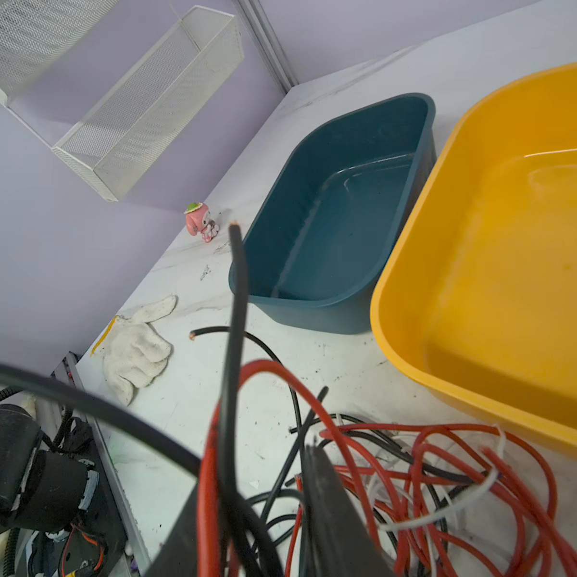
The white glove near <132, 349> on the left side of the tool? yes
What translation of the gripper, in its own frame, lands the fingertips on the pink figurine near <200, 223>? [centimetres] The gripper should go 9.5 cm to the left, 7.0 cm down and 43.4 cm forward.
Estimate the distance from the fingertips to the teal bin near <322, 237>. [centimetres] It's 30.3 cm.
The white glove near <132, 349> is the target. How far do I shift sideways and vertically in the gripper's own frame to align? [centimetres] The in-plane displacement from the gripper axis to the white glove near <132, 349> amounts to 17.6 cm to the left and 19.5 cm down.
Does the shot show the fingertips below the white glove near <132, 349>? Yes.
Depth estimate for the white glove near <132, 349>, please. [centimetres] It's roughly 44.6 cm from the lens.
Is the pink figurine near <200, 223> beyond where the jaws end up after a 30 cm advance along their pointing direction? yes
